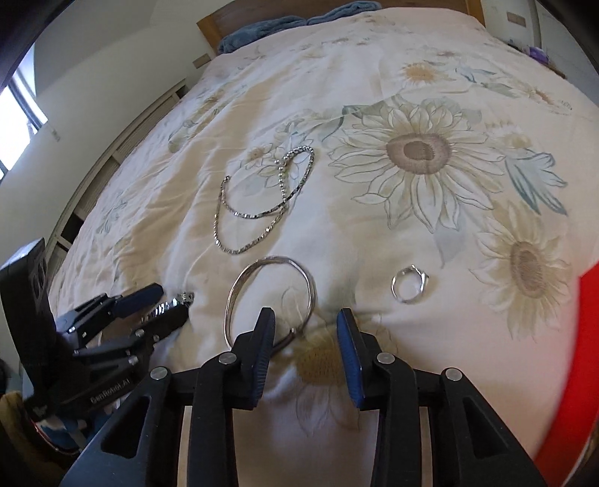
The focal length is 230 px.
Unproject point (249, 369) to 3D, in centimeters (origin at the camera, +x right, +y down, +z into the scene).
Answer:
(-1.9, 4.0, 7.2)

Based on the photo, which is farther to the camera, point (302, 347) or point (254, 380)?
point (302, 347)

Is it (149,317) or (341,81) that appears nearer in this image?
(149,317)

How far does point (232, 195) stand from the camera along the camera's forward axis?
20.2cm

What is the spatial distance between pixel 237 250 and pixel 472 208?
16.3 centimetres

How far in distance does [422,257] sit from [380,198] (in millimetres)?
46

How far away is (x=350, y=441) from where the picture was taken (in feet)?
0.27

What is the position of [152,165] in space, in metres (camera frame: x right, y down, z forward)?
(-0.286, -0.169, 0.341)

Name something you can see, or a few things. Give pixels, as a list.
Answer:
- chain necklace [260,217]
- red jewelry box [577,374]
- small ring [409,288]

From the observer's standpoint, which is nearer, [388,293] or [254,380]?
[254,380]

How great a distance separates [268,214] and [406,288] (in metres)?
0.11

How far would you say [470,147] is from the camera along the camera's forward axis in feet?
0.41

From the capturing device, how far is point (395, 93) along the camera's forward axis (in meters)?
0.19

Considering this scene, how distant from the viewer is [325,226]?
14.0cm

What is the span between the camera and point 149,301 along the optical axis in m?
0.17

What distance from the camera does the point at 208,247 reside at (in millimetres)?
181

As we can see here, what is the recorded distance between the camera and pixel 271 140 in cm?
22.0

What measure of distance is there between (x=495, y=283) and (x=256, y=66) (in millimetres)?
858
